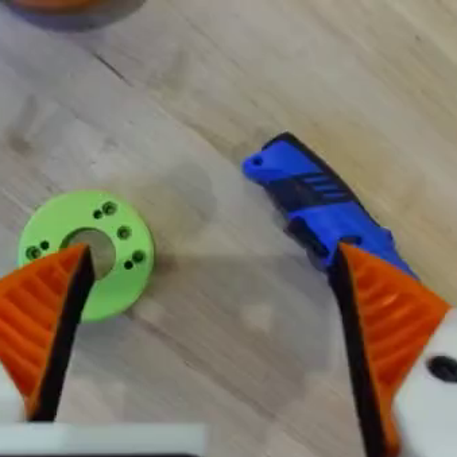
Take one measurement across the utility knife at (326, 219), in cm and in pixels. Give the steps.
True span ≈ 5.1 cm
Edges: (301, 244), (354, 194)
Span in pixels = √((354 - 301)² + (244 - 194)²) = 73 px
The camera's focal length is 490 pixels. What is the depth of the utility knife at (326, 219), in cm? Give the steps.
Distance from the camera = focal length × true span / span in pixels = 490 × 5.1 / 73 = 34.2 cm
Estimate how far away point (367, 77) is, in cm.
39.2
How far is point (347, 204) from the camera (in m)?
0.34
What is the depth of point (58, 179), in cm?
34.9
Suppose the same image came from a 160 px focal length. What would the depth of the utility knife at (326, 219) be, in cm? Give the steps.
Distance from the camera = focal length × true span / span in pixels = 160 × 5.1 / 73 = 11.2 cm
